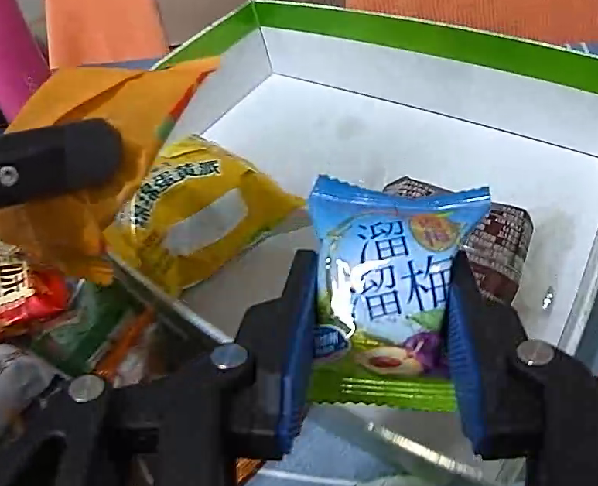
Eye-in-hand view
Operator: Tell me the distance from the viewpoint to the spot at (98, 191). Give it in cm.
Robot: About 13.4 centimetres.
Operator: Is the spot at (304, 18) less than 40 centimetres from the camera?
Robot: Yes.
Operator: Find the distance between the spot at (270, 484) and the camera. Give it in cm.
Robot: About 18.5 centimetres.
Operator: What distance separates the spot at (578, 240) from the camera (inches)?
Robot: About 8.3 inches.
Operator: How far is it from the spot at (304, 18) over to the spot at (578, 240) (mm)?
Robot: About 229 millimetres.
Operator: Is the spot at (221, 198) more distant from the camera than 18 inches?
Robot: No.
